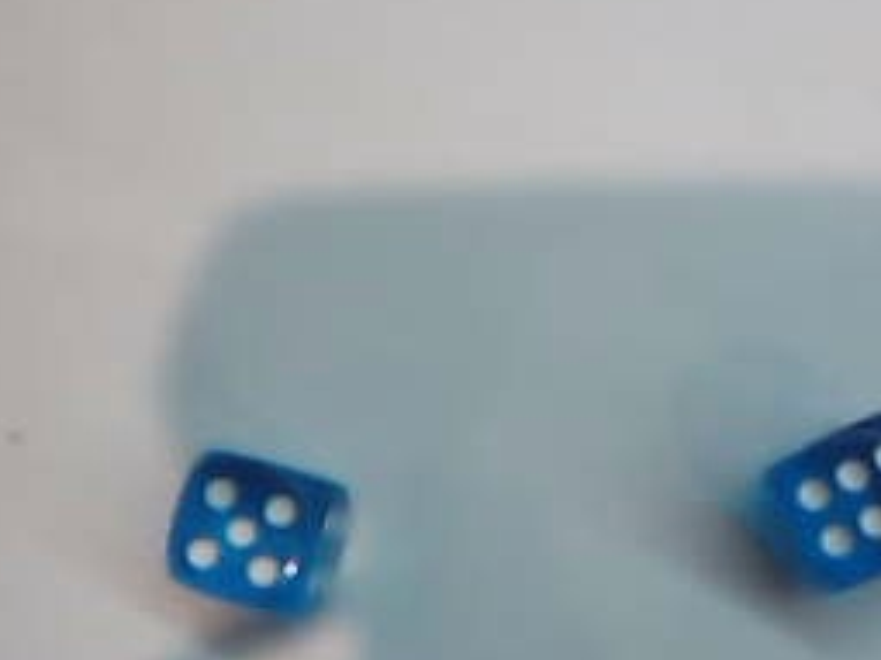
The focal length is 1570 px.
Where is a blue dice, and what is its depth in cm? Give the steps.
Pixel: (257, 530)
Edges: (177, 507), (338, 560)
Apparent span = √((338 - 177)² + (560 - 507)²) = 169 px
Physical span ≈ 1.4 cm
Depth = focal length × physical span / apparent span = 1570 × 1.4 / 169 = 13.0 cm
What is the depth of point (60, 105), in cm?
13.6
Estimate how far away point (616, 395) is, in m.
0.134
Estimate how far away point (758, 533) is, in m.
0.133
